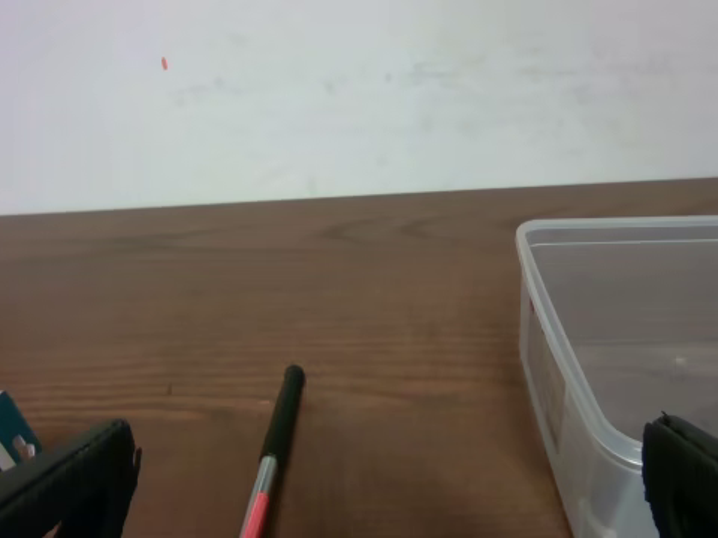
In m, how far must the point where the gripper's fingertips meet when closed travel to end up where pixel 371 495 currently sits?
0.193

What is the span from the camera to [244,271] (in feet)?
1.578

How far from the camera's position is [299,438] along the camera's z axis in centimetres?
30.3

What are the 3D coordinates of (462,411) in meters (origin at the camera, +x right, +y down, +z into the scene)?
(0.067, 0.092, 0.309)

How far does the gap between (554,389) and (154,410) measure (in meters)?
0.255

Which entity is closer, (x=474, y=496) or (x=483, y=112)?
(x=474, y=496)

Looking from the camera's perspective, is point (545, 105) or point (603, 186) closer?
point (545, 105)

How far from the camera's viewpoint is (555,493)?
254mm

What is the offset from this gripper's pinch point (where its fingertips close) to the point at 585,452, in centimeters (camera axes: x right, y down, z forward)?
(8.5, 4.1, 9.5)

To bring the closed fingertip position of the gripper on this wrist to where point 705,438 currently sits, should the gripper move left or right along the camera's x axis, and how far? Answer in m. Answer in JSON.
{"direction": "right", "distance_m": 0.048}

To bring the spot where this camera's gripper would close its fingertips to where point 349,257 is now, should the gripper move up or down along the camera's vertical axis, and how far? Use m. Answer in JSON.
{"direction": "up", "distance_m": 0.045}

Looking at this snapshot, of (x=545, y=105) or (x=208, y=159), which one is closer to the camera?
(x=545, y=105)

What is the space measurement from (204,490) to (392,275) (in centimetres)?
24.2

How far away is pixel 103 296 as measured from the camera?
460 mm

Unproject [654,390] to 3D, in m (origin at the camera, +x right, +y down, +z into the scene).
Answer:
(0.197, 0.082, 0.306)

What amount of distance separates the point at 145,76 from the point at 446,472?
0.509 meters

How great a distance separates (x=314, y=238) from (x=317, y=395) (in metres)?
0.230

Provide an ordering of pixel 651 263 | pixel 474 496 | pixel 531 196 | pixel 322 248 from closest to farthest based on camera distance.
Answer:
1. pixel 474 496
2. pixel 651 263
3. pixel 322 248
4. pixel 531 196

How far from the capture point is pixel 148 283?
18.69 inches

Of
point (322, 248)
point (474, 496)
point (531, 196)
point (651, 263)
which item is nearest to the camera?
point (474, 496)

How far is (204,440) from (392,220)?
0.320 metres

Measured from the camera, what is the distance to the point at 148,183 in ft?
1.997

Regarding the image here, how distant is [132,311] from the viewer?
1.428 ft

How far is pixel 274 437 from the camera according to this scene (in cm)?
28.2

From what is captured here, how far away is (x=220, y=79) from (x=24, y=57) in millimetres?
201

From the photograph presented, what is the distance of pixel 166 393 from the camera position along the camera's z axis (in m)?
0.347

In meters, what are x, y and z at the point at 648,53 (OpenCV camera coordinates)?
(0.324, -0.242, 0.513)
